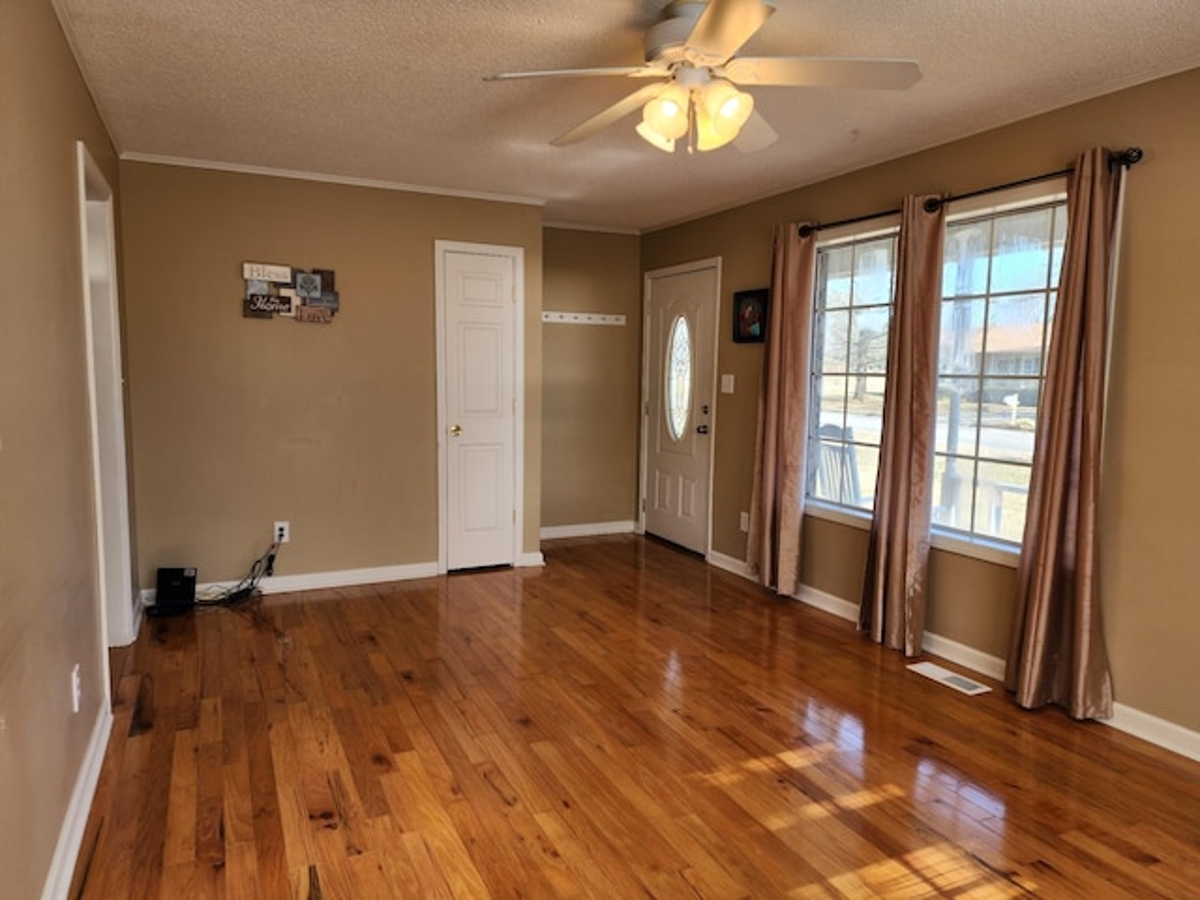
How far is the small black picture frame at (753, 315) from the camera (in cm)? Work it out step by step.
Endpoints: (751, 289), (750, 343)
Actual size ≈ 34.7 cm
Size in pixels = √((751 − 750)² + (343 − 289)²) = 54 px
Focal length ≈ 780 px
Depth = focal length × actual size / size in pixels = 780 × 34.7 / 54 = 501.2 cm
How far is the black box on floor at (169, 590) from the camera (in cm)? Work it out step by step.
Endpoints: (171, 566), (171, 615)
Actual size ≈ 26.2 cm
Size in pixels = 615 − 566 = 49 px
Depth = focal length × actual size / size in pixels = 780 × 26.2 / 49 = 417.1 cm
